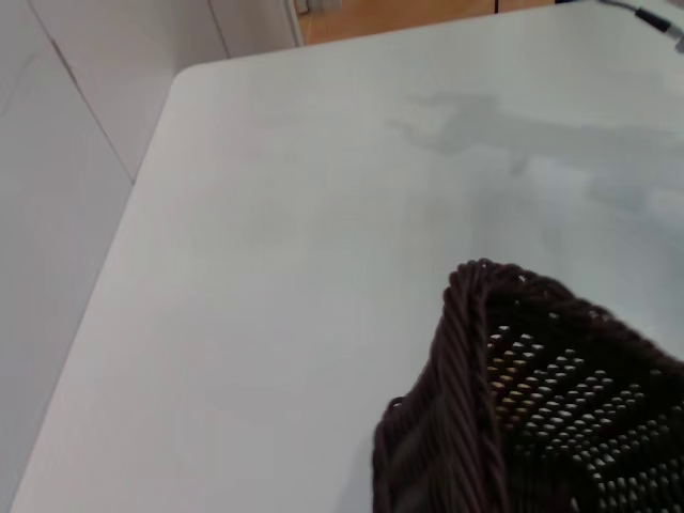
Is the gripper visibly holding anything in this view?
This cannot be determined; no gripper fingers are clearly visible.
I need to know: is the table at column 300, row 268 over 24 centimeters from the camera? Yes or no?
yes
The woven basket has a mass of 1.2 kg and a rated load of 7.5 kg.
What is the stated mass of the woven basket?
1.2 kg
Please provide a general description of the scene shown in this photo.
A dark brown woven basket appears in the lower right, in front of a smooth white tabletop. Soft shadows fall across the right side of the surface, and a pale wall or panel stands along the left. Part of an orange-brown area and a dark cable-like object are visible near the top.
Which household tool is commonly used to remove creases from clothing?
An iron
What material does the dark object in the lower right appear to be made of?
Woven wicker or a similar cord-like material
